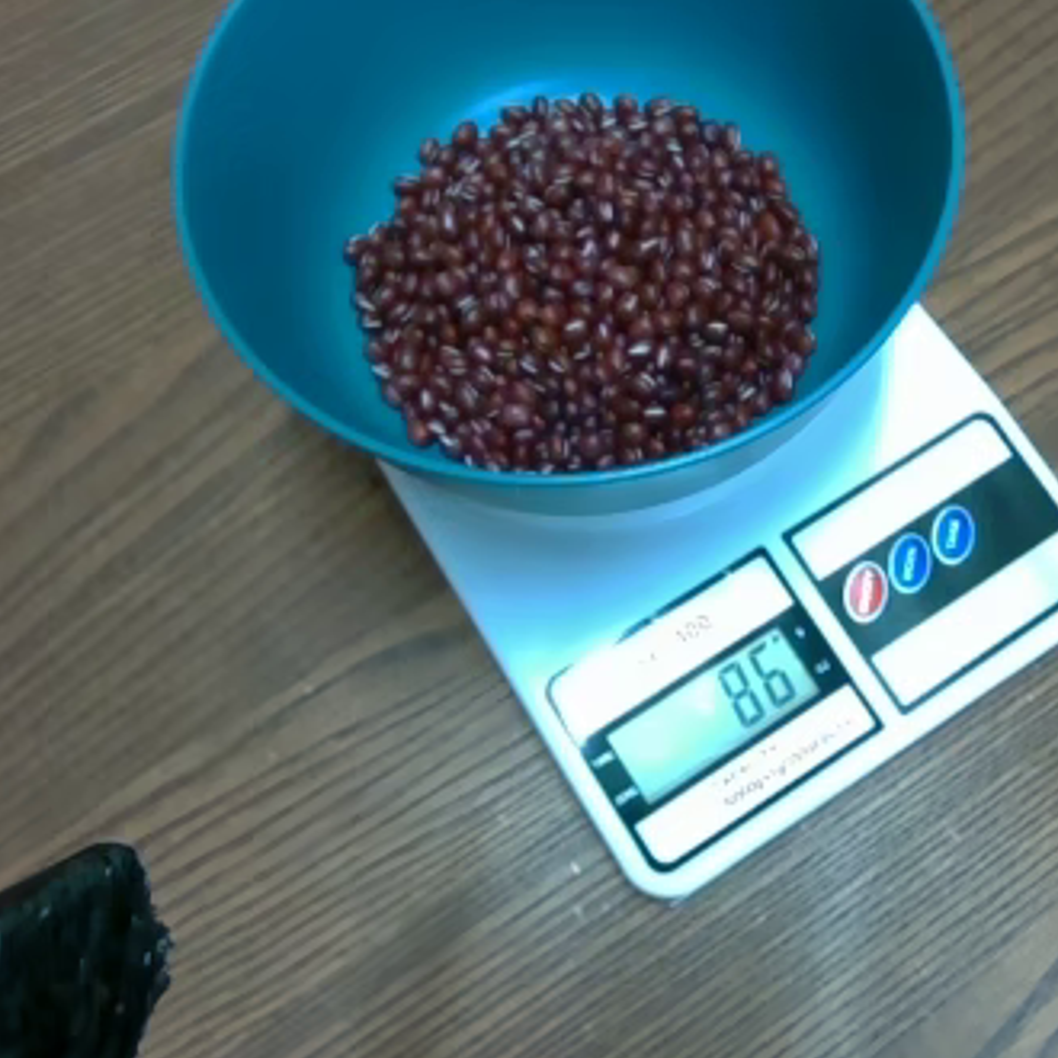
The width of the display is 2 centimetres.
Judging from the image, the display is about 5 centimetres long.
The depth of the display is 27 centimetres.
